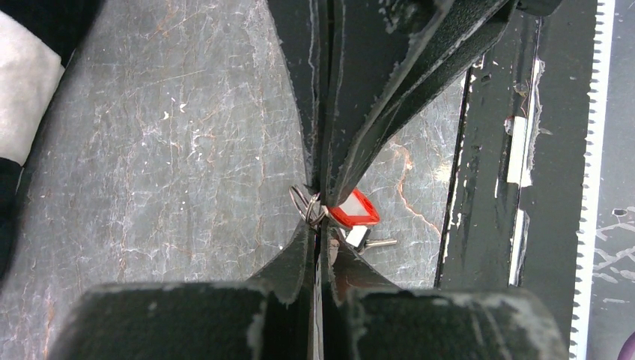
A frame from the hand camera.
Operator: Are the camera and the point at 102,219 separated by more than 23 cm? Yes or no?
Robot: Yes
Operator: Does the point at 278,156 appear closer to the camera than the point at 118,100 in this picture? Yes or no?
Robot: Yes
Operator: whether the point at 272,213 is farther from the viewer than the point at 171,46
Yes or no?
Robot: No
